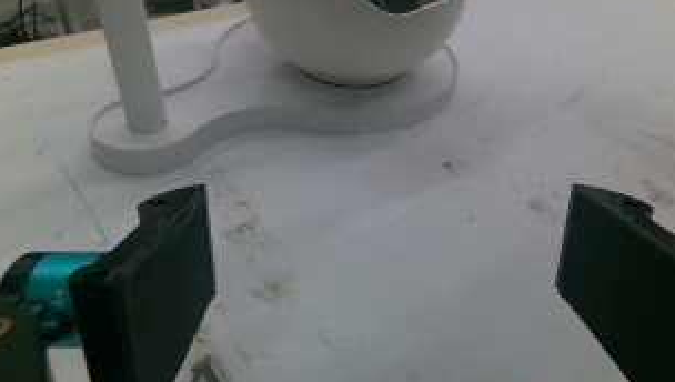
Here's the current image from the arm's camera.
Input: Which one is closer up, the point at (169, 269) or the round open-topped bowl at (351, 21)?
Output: The point at (169, 269).
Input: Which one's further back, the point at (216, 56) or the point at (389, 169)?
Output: The point at (216, 56).
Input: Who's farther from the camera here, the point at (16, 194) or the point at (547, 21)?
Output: The point at (547, 21).
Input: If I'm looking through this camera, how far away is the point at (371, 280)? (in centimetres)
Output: 20.5cm.
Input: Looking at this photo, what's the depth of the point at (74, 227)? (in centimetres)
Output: 21.8cm.
